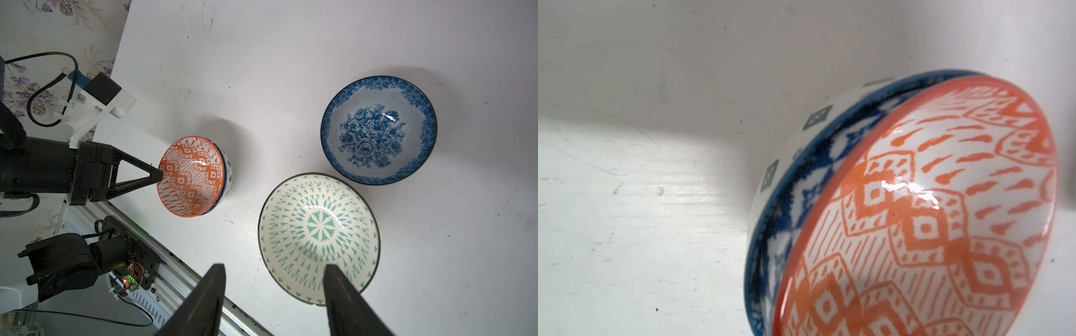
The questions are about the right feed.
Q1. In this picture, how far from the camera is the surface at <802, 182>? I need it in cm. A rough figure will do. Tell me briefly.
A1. The depth of the surface at <802, 182> is 8 centimeters.

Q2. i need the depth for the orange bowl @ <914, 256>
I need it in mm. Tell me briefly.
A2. The orange bowl @ <914, 256> is at a depth of 154 millimeters.

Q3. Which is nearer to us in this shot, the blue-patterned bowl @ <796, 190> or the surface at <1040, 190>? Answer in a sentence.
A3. In this photo, of the blue-patterned bowl @ <796, 190> and the surface at <1040, 190>, the one closer to the camera is the blue-patterned bowl @ <796, 190>.

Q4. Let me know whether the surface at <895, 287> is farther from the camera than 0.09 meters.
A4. yep

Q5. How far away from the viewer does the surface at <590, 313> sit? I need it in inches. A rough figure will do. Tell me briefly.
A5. The surface at <590, 313> sits 6 inches from the camera.

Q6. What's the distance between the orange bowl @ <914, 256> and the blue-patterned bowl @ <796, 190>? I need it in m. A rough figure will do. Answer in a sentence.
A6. A straight line from the orange bowl @ <914, 256> to the blue-patterned bowl @ <796, 190> would be 0.09 meters long.

